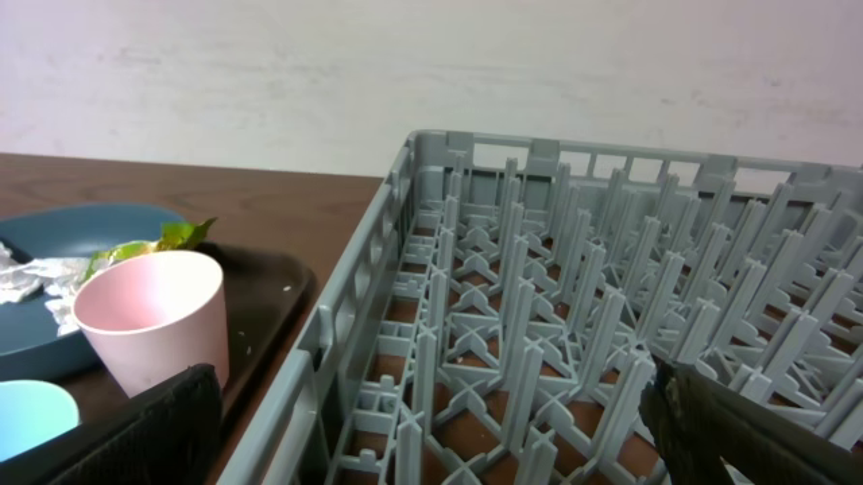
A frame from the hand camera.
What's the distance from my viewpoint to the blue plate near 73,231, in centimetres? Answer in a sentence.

It's 39.7 centimeters away.

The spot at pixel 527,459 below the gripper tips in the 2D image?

Yes.

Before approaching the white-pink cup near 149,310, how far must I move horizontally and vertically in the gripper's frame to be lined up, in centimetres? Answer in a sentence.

It's 17.7 centimeters left and 8.3 centimeters down in the gripper's frame.

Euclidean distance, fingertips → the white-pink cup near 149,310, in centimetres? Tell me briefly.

Around 25.1 centimeters, I'd say.

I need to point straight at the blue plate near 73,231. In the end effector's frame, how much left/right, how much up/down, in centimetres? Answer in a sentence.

Aligning the claw with the blue plate near 73,231 in the gripper's own frame takes 32.6 centimeters left and 8.6 centimeters down.

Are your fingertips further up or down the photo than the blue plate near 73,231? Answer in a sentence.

The fingertips are further down in the photo.

